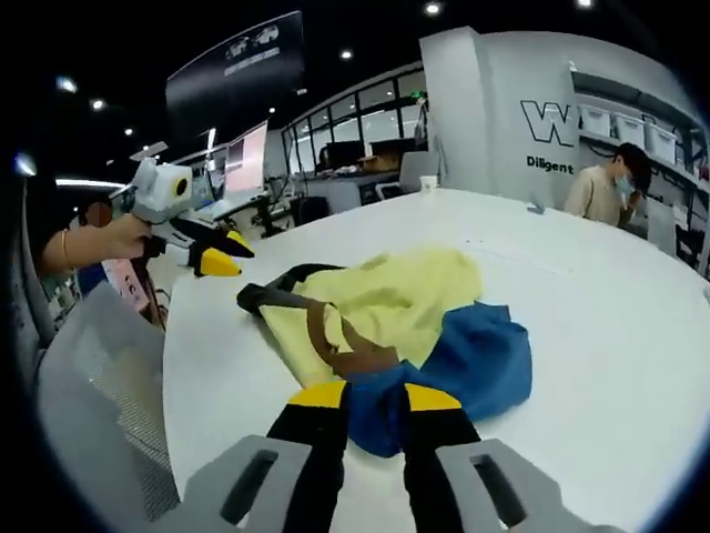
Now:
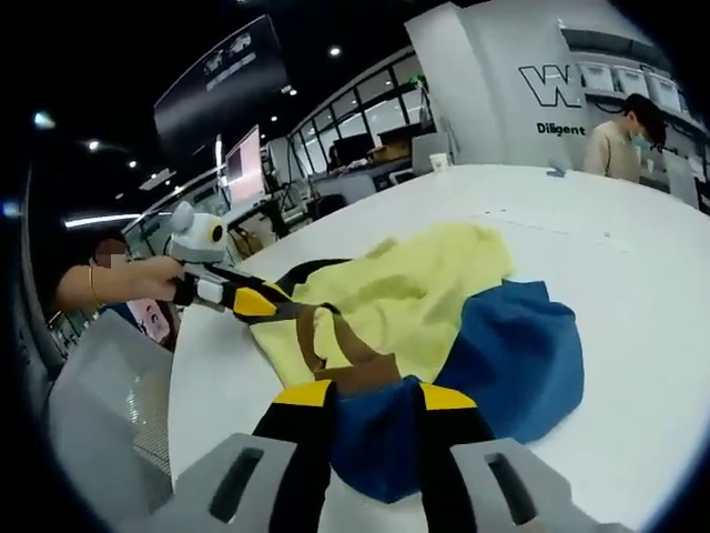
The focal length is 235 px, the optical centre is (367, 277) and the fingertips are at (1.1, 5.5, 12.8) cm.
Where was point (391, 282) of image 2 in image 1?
[382, 292]
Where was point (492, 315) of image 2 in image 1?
[465, 327]
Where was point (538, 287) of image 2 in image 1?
[502, 309]
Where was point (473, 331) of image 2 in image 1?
[450, 336]
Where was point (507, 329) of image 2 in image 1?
[476, 338]
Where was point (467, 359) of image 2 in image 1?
[445, 356]
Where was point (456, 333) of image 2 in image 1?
[437, 337]
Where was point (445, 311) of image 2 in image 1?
[428, 320]
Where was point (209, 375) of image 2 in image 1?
[209, 354]
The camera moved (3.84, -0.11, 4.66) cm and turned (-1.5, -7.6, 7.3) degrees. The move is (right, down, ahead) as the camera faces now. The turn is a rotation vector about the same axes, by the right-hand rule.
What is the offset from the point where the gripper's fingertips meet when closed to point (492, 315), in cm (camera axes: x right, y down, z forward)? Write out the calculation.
Match in image 1: (465, 327)
Lens distortion: too large to triangulate
Estimated depth ~ 14.9 cm
Right of the camera ~ 8.9 cm
Down from the camera ~ 2.7 cm
Offset = (right, down, depth) - fingertips = (8.9, 2.7, 14.9) - (1.1, 5.5, 12.8) = (7.8, -2.8, 2.1) cm
Between the fingers? no
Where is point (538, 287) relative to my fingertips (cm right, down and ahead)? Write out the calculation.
Match in image 1: (502, 309)
Lens distortion: too large to triangulate
Estimated depth ~ 18.5 cm
Right of the camera ~ 16.7 cm
Down from the camera ~ 0.9 cm
Offset = (right, down, depth) - fingertips = (16.7, 0.9, 18.5) - (1.1, 5.5, 12.8) = (15.6, -4.6, 5.7) cm
Between the fingers? no
